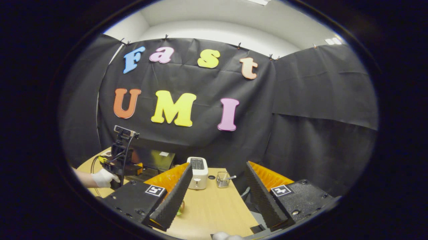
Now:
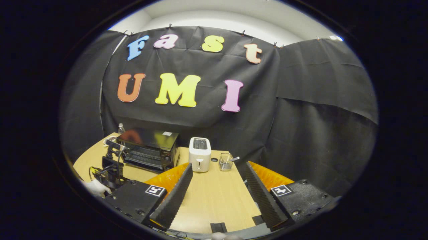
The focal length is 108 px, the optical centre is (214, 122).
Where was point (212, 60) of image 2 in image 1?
[207, 77]
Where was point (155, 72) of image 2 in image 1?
[151, 88]
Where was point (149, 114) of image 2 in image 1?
[146, 132]
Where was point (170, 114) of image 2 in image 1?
[166, 133]
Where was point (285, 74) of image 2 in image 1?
[281, 89]
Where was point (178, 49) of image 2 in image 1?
[174, 64]
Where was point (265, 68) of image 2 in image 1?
[261, 83]
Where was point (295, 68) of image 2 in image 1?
[291, 81]
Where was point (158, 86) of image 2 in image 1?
[154, 103]
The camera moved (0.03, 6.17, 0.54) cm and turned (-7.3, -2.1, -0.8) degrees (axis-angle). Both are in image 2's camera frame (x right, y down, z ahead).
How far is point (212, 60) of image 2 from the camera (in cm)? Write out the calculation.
Match in image 1: (207, 77)
Lens distortion: too large to triangulate
Depth by eye ≈ 77.5 cm
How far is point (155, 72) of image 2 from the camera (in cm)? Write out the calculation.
Match in image 1: (151, 88)
Lens distortion: too large to triangulate
Depth by eye ≈ 72.6 cm
